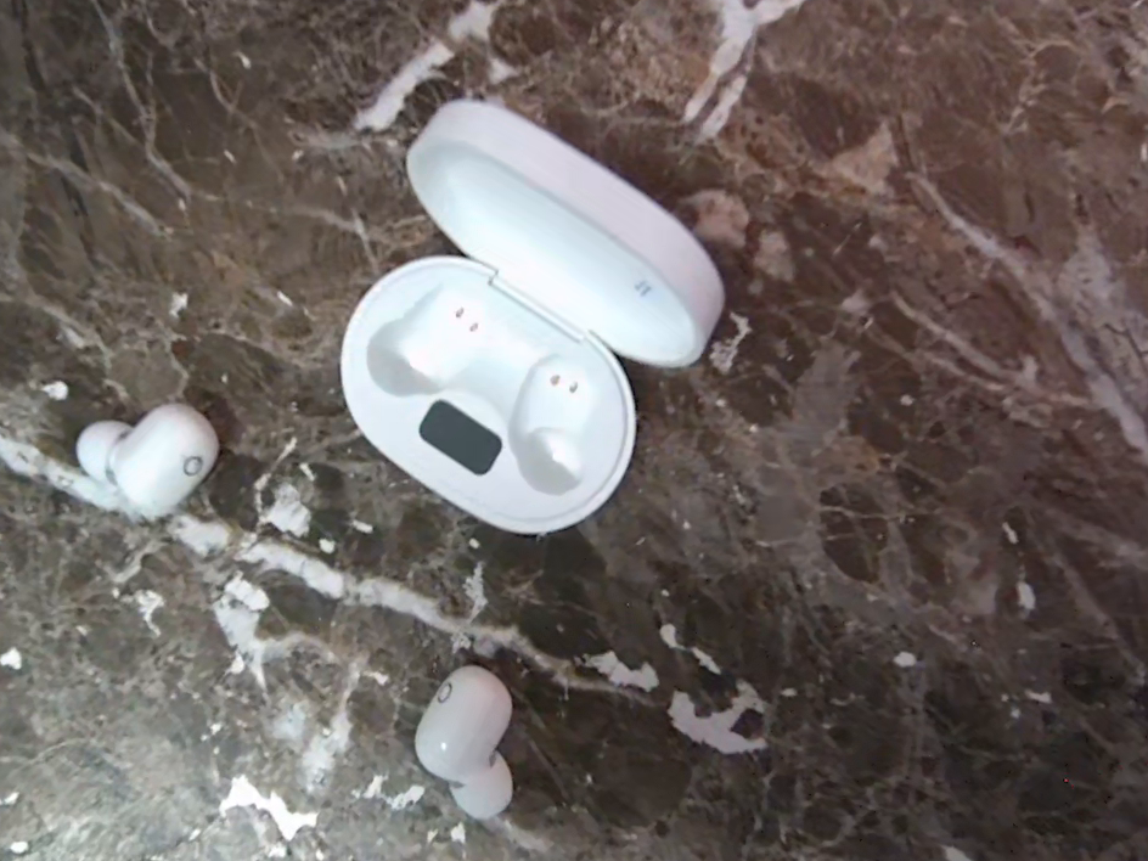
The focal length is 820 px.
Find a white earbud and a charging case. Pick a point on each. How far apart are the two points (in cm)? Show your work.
White earbud: pixel (159, 455), depth ~ 16.1 cm
Charging case: pixel (483, 343), depth ~ 15.8 cm
Difference across the image ~ 6.7 cm
Depth difference = 16.1 - 15.8 = 0.3 cm
Total distance = sqrt(difference across the image**2 + depth difference**2) = sqrt(6.7**2 + 0.3**2) = 6.7 cm
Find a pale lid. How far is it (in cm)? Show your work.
Pixel: (573, 237)
Opposite edges: (420, 135), (711, 330)
Span in pixels = sqrt((711 - 420)**2 + (330 - 135)**2) = 350 px
Physical span ~ 5.6 cm
Distance = focal length * physical span / span in pixels = 820 * 5.6 / 350 = 13.1 cm
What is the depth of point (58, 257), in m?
0.18
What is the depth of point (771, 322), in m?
0.18
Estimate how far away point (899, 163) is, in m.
0.18
